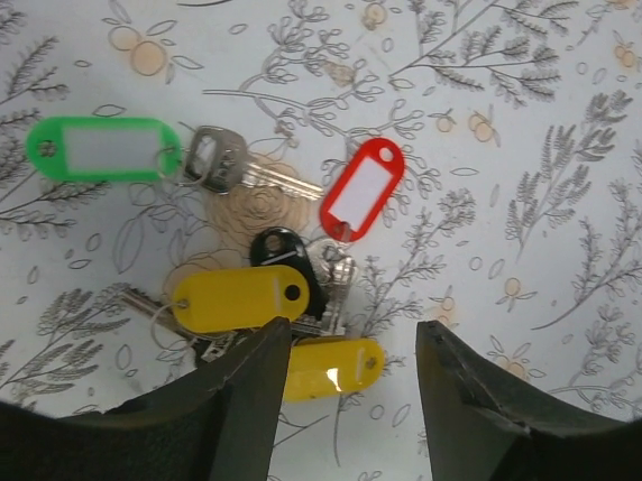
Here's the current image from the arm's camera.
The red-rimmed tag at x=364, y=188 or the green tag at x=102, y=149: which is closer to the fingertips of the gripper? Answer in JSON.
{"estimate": "red-rimmed tag"}
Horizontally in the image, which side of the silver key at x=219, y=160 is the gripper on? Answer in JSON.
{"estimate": "right"}
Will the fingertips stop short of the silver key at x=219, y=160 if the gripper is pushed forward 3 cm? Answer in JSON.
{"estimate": true}
